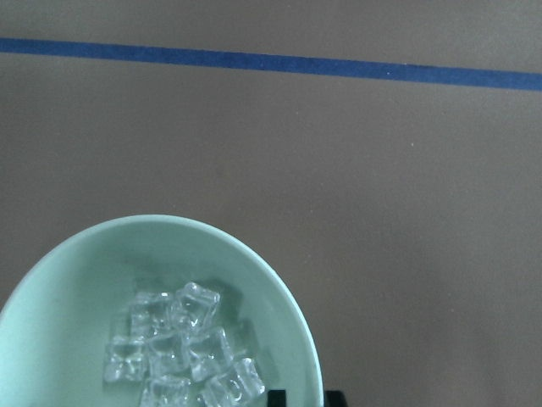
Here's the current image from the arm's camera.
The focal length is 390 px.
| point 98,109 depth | 0.233 m |
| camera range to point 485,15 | 0.213 m |
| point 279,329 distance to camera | 0.179 m |
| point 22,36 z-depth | 0.248 m |
